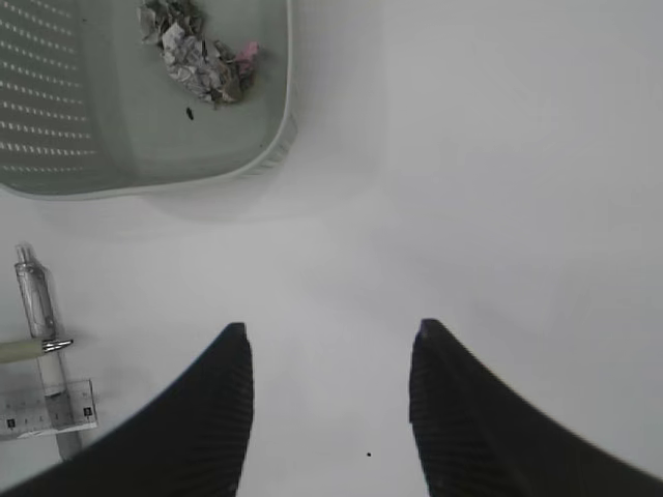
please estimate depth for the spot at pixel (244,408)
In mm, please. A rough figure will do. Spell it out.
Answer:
one hundred seven millimetres
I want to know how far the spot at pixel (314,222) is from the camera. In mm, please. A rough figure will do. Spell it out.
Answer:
three hundred twelve millimetres
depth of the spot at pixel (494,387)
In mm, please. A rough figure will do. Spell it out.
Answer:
eighty-seven millimetres
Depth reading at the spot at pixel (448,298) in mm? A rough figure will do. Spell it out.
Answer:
three hundred five millimetres
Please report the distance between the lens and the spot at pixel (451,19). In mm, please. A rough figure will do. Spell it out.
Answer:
three hundred five millimetres
